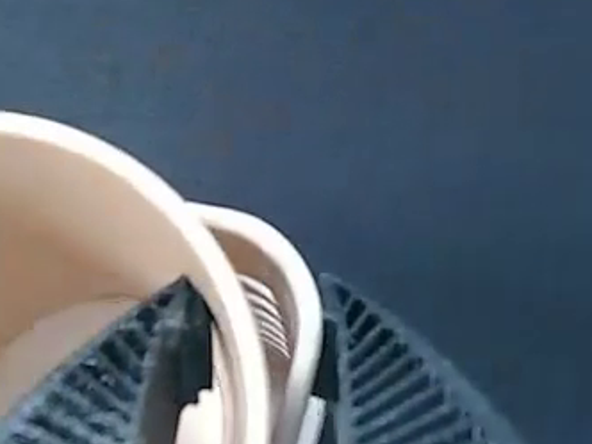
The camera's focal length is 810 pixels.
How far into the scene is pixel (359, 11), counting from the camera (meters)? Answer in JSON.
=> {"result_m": 0.311}
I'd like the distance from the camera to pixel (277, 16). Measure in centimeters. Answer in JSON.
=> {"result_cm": 30.9}
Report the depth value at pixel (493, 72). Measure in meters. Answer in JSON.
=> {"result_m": 0.303}
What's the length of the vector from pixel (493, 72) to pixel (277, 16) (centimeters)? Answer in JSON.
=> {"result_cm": 8.5}
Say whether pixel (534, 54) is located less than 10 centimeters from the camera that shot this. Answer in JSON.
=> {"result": false}
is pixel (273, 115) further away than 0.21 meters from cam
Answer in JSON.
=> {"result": true}
